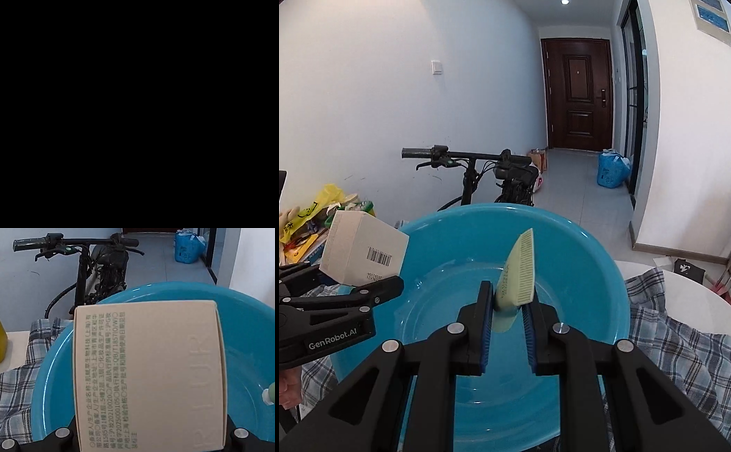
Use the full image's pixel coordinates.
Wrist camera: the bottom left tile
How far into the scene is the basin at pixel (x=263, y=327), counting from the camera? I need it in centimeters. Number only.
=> 24.7
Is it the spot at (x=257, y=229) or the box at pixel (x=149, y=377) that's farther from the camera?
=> spot at (x=257, y=229)
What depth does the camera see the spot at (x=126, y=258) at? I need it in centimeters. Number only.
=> 134.4
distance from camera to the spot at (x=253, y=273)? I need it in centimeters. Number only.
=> 127.3
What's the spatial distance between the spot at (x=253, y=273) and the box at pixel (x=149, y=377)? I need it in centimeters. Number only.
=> 159.7
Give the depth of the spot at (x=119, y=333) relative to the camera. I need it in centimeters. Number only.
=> 6.9
